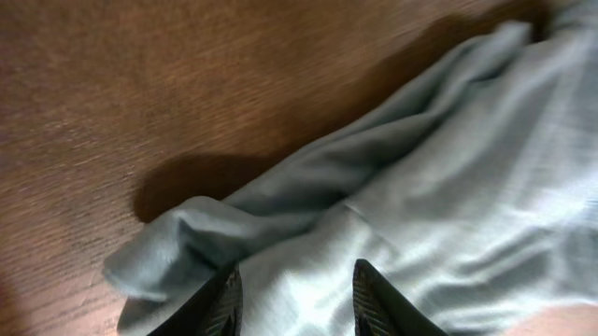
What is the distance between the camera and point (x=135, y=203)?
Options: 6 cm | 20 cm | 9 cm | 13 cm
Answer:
13 cm
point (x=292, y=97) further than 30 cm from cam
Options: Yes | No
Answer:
No
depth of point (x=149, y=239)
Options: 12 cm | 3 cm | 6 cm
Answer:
12 cm
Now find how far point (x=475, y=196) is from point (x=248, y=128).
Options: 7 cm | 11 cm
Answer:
11 cm
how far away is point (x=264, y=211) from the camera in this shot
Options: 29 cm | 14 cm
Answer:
14 cm
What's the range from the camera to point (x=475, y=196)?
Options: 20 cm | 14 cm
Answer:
14 cm
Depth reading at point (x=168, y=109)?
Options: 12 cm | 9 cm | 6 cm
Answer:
12 cm
